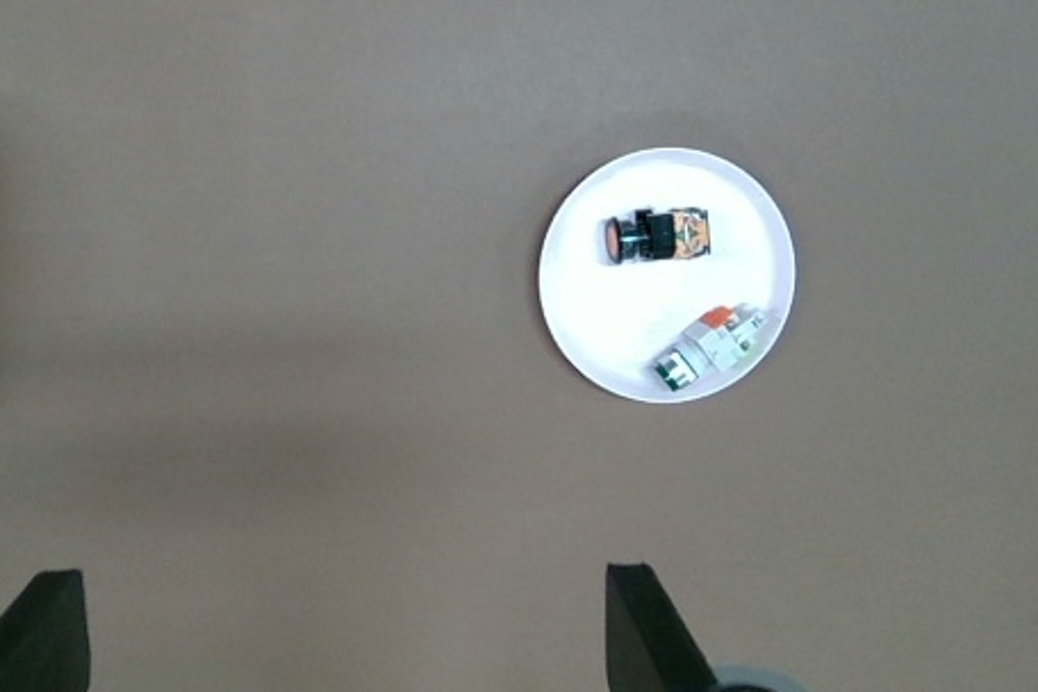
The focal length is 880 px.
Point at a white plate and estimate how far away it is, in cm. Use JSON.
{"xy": [613, 317], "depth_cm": 65.0}
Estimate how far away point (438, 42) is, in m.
0.637
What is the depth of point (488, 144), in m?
0.643
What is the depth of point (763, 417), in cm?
65.7
